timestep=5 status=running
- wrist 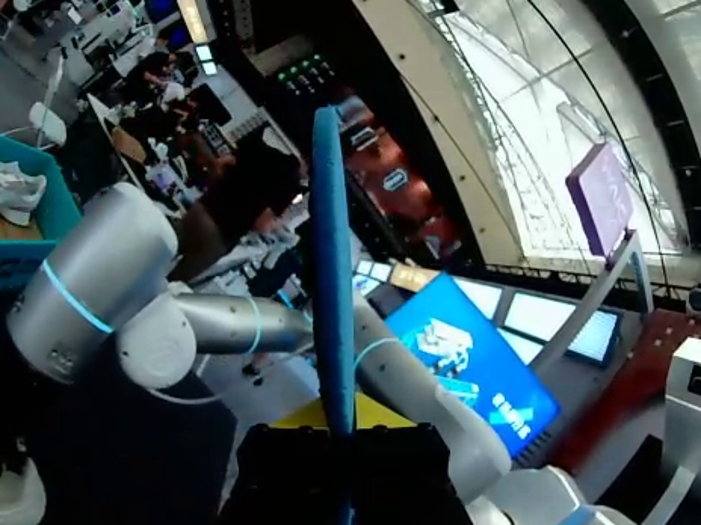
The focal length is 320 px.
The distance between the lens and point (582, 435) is 5.2 feet.
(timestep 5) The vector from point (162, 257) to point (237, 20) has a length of 24.1 feet.
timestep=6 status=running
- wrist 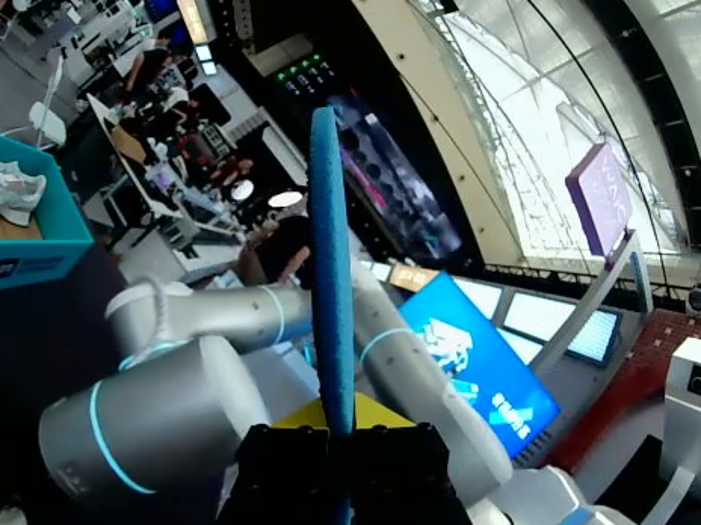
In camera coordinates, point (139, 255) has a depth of 7.2 feet.
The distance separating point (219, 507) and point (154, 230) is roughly 7.1 feet.
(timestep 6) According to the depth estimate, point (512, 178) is 15.8 feet from the camera.
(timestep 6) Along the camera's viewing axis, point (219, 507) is 1.7 feet out.
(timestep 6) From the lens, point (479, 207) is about 18.4 feet away.
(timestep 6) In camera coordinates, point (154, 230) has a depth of 7.0 feet.
